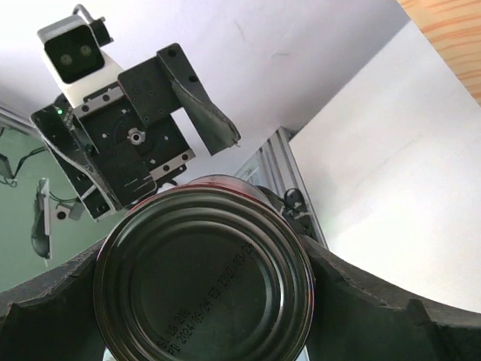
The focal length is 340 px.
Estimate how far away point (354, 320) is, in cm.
8.4
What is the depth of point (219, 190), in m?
0.105
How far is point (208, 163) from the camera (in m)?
0.870
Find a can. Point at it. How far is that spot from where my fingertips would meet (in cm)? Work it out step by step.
Where the fingertips would meet: at (206, 242), depth ~ 14.9 cm
Can: at (204, 287), depth ~ 11.1 cm
Ahead = object depth - fingertip depth = 11.1 - 14.9 = -3.8 cm
Right of the fingertips ~ 0.0 cm
Down from the fingertips ~ 1.0 cm
Straight-line distance = sqrt(ahead**2 + right**2 + down**2) = sqrt((-3.8)**2 + 0.0**2 + 1.0**2) = 3.9 cm
